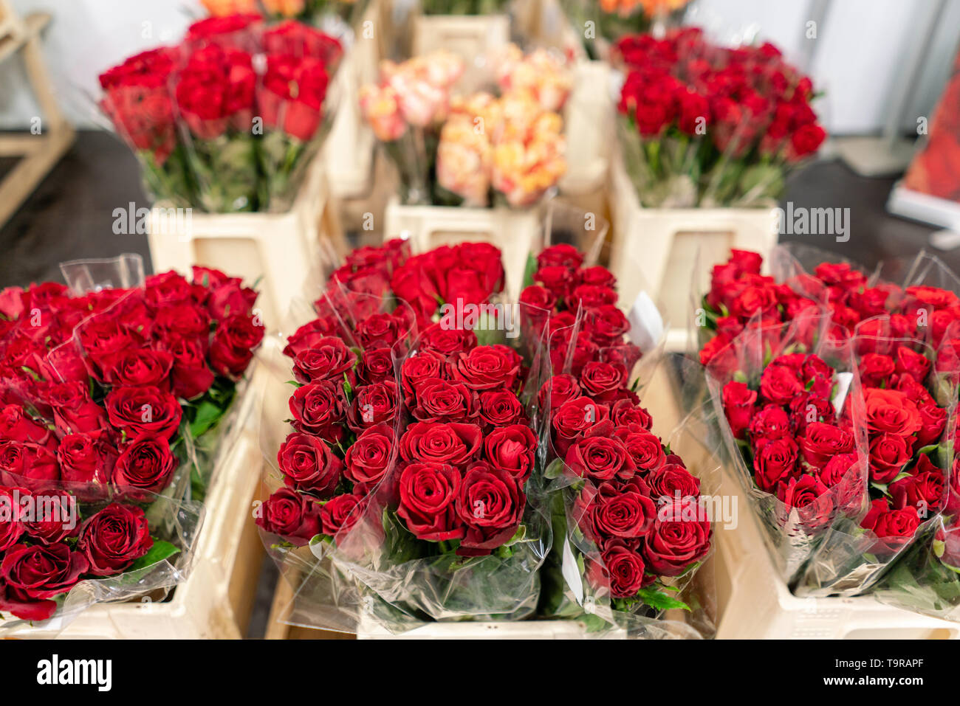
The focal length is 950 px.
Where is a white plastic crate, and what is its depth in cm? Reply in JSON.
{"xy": [213, 558], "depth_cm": 102.0}
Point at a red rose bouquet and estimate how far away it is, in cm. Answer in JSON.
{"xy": [407, 445], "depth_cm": 84.5}
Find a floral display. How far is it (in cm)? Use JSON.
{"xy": [224, 111], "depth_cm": 138.0}
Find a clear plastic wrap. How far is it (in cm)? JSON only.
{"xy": [843, 412], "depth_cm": 97.3}
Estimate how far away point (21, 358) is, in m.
0.989
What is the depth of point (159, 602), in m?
0.957
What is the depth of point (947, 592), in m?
0.907
